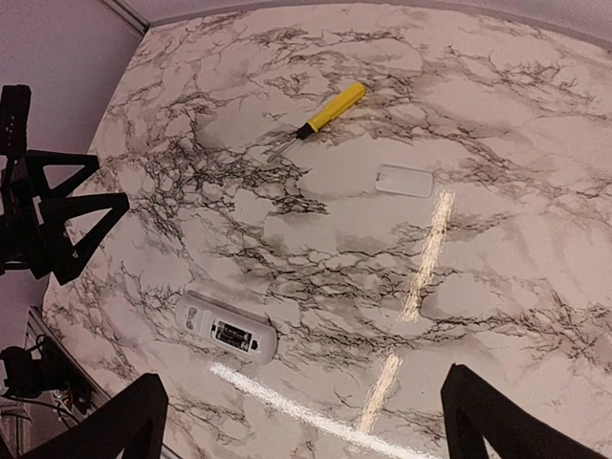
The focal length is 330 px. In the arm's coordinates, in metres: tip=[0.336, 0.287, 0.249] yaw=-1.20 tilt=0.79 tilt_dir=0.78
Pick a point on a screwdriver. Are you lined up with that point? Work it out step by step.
Screwdriver: at (347, 98)
Going straight down, the gripper lands at: (390, 331)
Error right in the picture ≈ -0.027 m
Error up in the picture ≈ 0.262 m
Picture right, in the arm's axes = (cos(yaw), sin(yaw)) = (cos(-1.20), sin(-1.20)) = (0.362, -0.932)
Picture up, in the arm's axes = (-sin(yaw), cos(yaw)) = (0.932, 0.362)
Move = error right × picture right + error up × picture up = -0.027 × (0.362, -0.932) + 0.262 × (0.932, 0.362) = (0.234, 0.120) m
Target = tip + move = (0.336, 0.287) + (0.234, 0.120) = (0.570, 0.407) m
Distance to move = √(0.234² + 0.120²) = 0.263 m
Lined up (within 0.02 m)? 0.263 ≥ 0.02, so no
